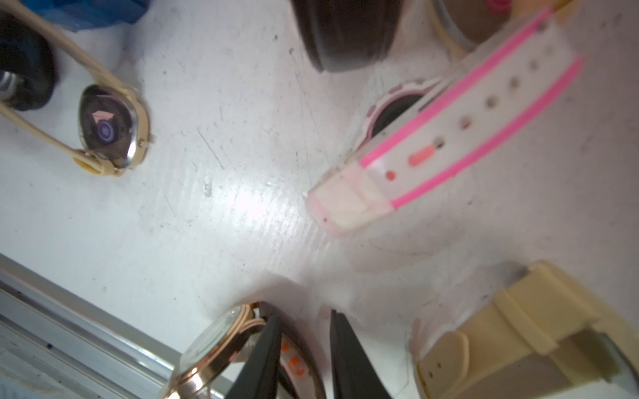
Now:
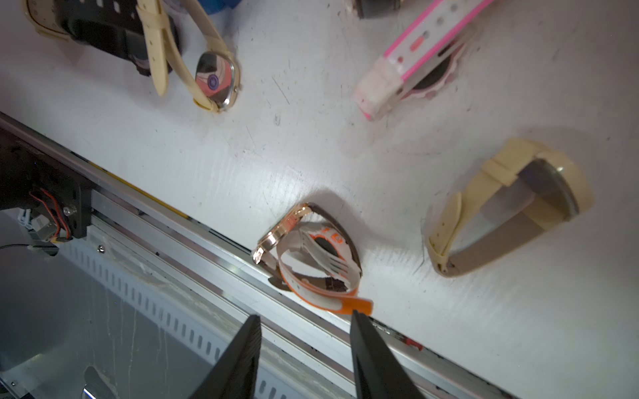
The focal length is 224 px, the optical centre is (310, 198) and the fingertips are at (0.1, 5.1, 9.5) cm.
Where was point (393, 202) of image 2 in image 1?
[370, 310]
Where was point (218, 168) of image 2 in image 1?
[127, 244]
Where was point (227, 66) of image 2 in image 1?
[125, 111]
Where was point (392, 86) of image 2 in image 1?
[375, 213]
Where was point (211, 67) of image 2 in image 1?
[103, 106]
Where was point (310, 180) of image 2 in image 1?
[257, 272]
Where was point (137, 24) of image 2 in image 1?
out of view
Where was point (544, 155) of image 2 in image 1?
[603, 327]
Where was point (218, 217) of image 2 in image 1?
[131, 308]
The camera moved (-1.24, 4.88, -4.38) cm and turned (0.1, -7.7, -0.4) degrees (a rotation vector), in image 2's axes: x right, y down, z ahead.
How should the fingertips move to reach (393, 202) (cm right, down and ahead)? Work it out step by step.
Match in image 1: (370, 310)
Lens distortion: small
With the camera's turn undone = (370, 310) rotated by (-0.1, 7.7, 0.4) degrees = (403, 316)
Shift in y = 316 - 202 = 114 px
Pixels from centre = 316 - 198 = 118 px
Depth = (focal length × move down - pixels from centre × move ahead) / shift = (224 × 4.88 - 118 × (-4.38)) / 114 = (1093.12 - (-516.84)) / 114 = 1609.96 / 114 = 14.1 cm
Right of the camera = (x - centre x) × depth / focal length = (393 - 310) × 14.1 / 224 = 5.2 cm
Down from the camera = (y - centre y) × depth / focal length = (202 - 198) × 14.1 / 224 = 0.3 cm
From the fingertips = (right, down, depth) - fingertips = (5.2, 0.3, 14.1) - (0.1, 5.1, 9.5) = (5.1, -4.8, 4.6) cm
Would the fingertips close on that exact spot? no
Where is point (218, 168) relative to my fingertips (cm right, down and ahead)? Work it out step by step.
Match in image 1: (127, 244)
Lens distortion: small
With the camera's turn undone = (127, 244) rotated by (-0.1, 7.7, 0.4) degrees = (172, 239)
Shift in y = 239 - 168 = 71 px
Pixels from centre = 239 - 198 = 41 px
Depth = (focal length × move down - pixels from centre × move ahead) / shift = (224 × 4.88 - 41 × (-4.38)) / 71 = (1093.12 - (-179.58)) / 71 = 1272.7 / 71 = 17.9 cm
Right of the camera = (x - centre x) × depth / focal length = (218 - 310) × 17.9 / 224 = -7.4 cm
Down from the camera = (y - centre y) × depth / focal length = (168 - 198) × 17.9 / 224 = -2.4 cm
From the fingertips = (right, down, depth) - fingertips = (-7.4, -2.4, 17.9) - (0.1, 5.1, 9.5) = (-7.5, -7.5, 8.4) cm
Would the fingertips close on that exact spot? no
